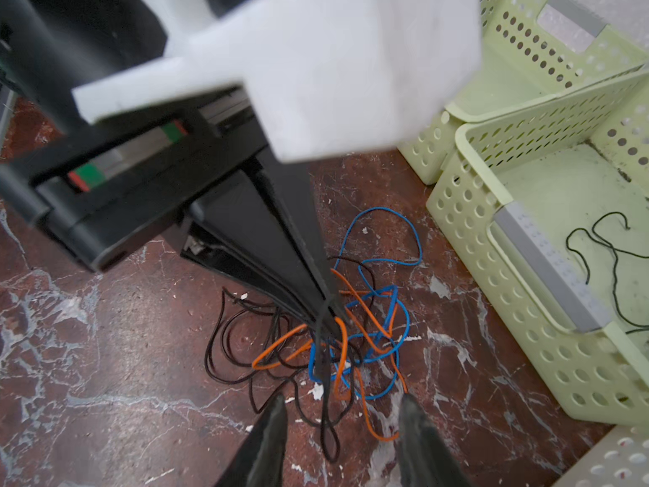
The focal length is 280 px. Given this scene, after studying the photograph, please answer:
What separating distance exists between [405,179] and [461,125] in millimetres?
87

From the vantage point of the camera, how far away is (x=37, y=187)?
0.071 metres

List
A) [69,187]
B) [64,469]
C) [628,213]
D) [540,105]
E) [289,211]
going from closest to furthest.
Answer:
[69,187], [289,211], [64,469], [540,105], [628,213]

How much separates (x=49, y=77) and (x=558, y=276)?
0.766 ft

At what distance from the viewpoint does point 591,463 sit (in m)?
0.172

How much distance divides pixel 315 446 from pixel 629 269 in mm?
328

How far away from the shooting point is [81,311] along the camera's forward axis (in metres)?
0.205

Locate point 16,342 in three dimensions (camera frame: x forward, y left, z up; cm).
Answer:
(19.3, 19.7, -5.9)

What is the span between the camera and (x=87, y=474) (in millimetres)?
166

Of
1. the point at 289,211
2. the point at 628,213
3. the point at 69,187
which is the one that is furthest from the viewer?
the point at 628,213

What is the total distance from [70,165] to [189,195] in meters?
0.027

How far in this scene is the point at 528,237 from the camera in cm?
16.4

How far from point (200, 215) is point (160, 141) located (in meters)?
0.022

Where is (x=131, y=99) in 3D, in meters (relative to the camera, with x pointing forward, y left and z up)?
(0.064, 0.042, 0.029)

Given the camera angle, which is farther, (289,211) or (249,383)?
(249,383)

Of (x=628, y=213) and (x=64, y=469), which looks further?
(x=628, y=213)

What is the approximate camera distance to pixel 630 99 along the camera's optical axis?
0.294m

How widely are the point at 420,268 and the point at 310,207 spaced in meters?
0.161

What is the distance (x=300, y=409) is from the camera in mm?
187

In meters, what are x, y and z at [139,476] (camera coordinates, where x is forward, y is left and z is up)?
(0.167, 0.105, -0.124)

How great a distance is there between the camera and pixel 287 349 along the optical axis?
8.00 inches

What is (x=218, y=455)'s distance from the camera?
17.4cm

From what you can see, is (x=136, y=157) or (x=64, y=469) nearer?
(x=136, y=157)
